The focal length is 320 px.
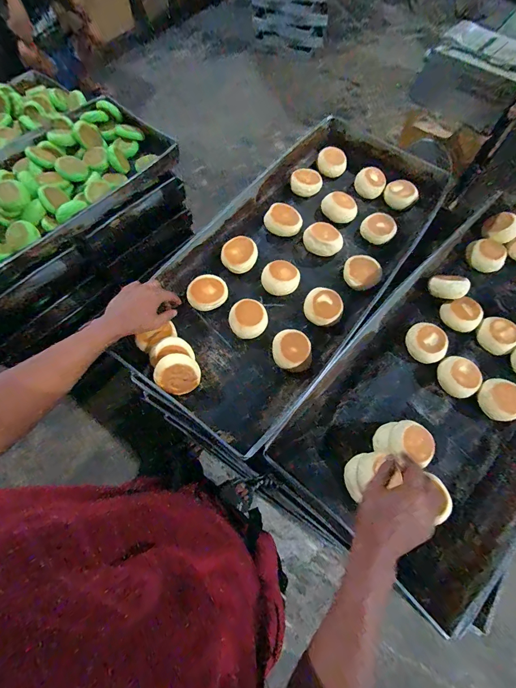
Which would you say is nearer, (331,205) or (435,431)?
(435,431)

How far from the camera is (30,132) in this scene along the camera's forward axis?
1008 millimetres

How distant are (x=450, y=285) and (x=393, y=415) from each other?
0.964 ft

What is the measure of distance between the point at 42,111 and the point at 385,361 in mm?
1398

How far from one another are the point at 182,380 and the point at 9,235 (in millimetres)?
699

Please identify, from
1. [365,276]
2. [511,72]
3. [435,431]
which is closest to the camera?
[435,431]

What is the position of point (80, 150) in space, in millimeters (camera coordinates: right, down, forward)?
(-543, -592, 985)

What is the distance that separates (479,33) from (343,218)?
3.004ft

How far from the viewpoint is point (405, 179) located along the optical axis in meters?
0.803

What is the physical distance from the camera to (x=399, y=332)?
663 mm

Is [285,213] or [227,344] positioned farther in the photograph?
[285,213]

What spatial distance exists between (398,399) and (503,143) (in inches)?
40.75

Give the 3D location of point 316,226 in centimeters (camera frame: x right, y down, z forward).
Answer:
(13.1, -26.3, 71.8)

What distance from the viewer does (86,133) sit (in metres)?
1.024

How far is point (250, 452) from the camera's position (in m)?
0.517

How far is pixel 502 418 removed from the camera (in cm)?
59.4

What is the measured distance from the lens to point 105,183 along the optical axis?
94.5 centimetres

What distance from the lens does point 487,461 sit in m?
0.572

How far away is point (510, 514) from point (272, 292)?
1.814ft

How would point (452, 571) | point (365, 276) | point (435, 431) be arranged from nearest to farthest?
point (452, 571), point (435, 431), point (365, 276)

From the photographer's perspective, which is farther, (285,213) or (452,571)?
(285,213)

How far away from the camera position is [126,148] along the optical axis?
1.038 meters

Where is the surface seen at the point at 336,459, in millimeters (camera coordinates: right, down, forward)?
(141, 209, 580)
